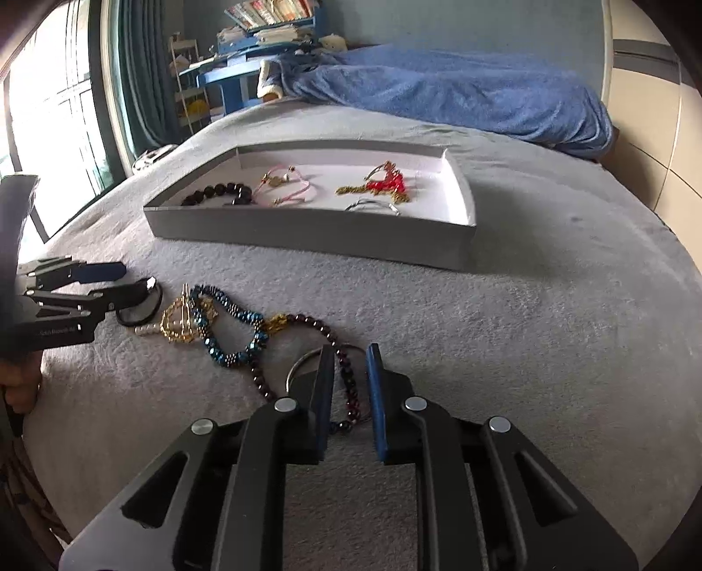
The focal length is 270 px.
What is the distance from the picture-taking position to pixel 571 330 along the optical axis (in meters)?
0.136

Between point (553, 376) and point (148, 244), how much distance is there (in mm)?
353

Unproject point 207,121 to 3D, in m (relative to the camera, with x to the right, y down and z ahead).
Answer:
(-1.147, -1.366, 1.679)

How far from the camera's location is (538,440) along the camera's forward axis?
3.56 inches

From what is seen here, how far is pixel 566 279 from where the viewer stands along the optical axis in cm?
17.3

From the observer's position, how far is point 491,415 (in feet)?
0.345

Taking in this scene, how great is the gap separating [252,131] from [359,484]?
700 millimetres

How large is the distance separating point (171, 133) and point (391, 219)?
7.378 ft

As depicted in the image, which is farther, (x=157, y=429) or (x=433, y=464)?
(x=157, y=429)

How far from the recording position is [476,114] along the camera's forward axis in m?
0.689

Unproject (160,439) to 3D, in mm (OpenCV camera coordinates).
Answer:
(-92, 74, 93)

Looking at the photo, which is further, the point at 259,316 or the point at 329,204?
the point at 329,204

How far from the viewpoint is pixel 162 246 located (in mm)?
214

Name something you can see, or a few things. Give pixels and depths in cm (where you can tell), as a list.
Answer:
- tray (307, 231): 18.2 cm
- dark bead bracelet (347, 378)
- blue bracelet (237, 334)
- blanket (527, 352): 12.9 cm

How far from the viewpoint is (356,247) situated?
184 millimetres

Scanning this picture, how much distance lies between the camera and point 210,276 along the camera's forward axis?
0.180 metres

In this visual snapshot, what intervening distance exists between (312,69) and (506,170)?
948 millimetres

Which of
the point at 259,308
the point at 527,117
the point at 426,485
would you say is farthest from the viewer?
the point at 527,117
